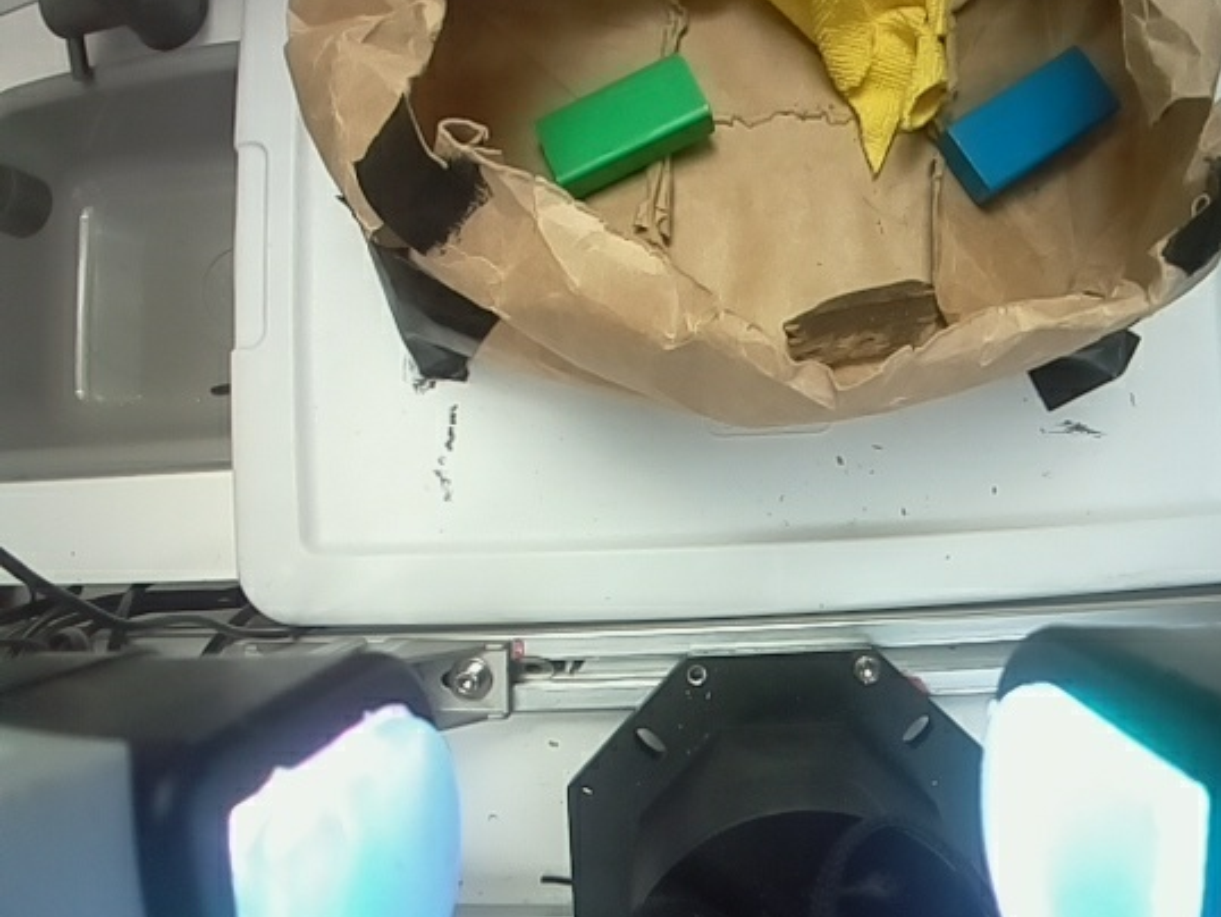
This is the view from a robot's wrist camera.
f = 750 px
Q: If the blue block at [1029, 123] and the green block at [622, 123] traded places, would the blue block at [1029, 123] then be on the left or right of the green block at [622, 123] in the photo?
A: Left.
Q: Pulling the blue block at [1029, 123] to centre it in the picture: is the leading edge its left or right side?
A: Left.
